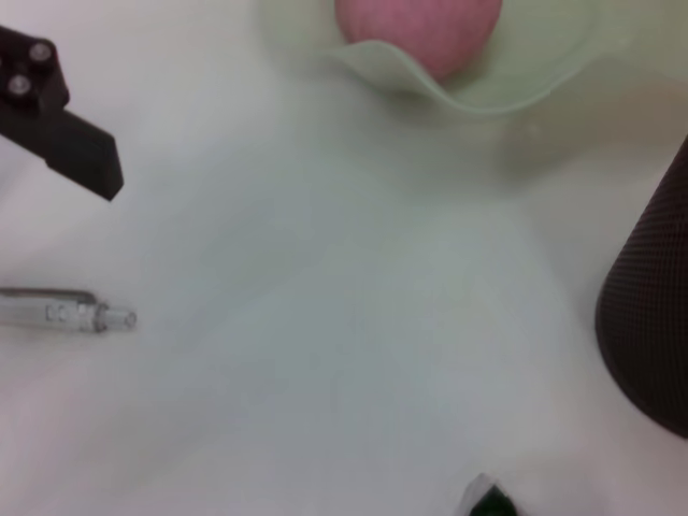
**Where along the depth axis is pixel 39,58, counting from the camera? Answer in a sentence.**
Pixel 39,58 sits 17.2cm from the camera.

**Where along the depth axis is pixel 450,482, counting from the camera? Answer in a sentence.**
Pixel 450,482 sits 20.8cm from the camera.

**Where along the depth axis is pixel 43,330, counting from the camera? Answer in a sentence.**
Pixel 43,330 sits 24.6cm from the camera.

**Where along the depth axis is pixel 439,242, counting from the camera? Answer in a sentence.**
Pixel 439,242 sits 25.1cm from the camera.

